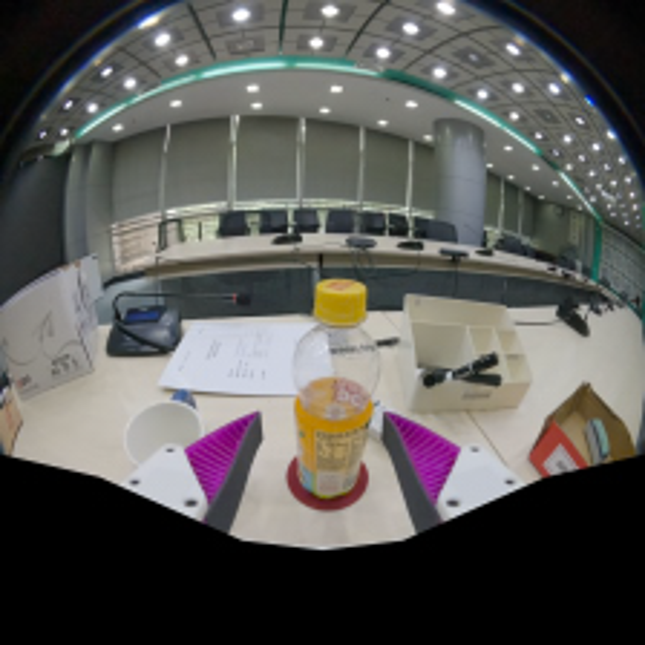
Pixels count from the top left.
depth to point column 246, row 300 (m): 0.5
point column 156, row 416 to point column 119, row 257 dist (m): 5.6
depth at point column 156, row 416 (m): 0.2
